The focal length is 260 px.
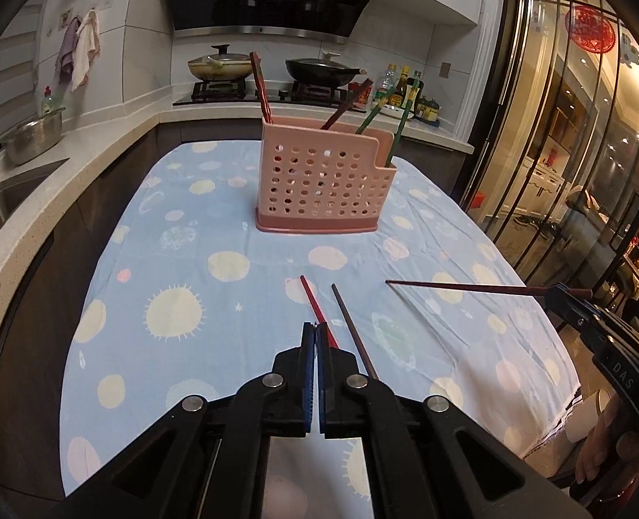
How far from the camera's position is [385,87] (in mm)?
1181

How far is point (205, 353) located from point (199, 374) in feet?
0.071

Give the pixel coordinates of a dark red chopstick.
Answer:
[454,287]

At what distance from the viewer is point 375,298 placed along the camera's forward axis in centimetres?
29.1

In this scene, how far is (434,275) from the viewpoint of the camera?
341 millimetres

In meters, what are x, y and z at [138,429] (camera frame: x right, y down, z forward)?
(-0.145, 0.136, 0.135)

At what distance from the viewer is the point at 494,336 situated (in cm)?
27.4

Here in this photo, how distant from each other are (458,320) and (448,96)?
132.6 centimetres

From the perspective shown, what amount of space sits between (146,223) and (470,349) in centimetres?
45.8

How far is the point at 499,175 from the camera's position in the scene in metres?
1.019

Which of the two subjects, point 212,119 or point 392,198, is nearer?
point 392,198

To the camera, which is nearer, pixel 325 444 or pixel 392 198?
pixel 325 444

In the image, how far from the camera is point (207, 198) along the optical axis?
38.1 centimetres

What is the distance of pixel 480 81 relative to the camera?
0.820 metres

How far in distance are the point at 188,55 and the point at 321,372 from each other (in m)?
1.525

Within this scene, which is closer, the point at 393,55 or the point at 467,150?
the point at 467,150

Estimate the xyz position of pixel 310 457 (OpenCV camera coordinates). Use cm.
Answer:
(-0.7, 15.1, 15.6)

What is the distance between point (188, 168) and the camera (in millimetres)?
452
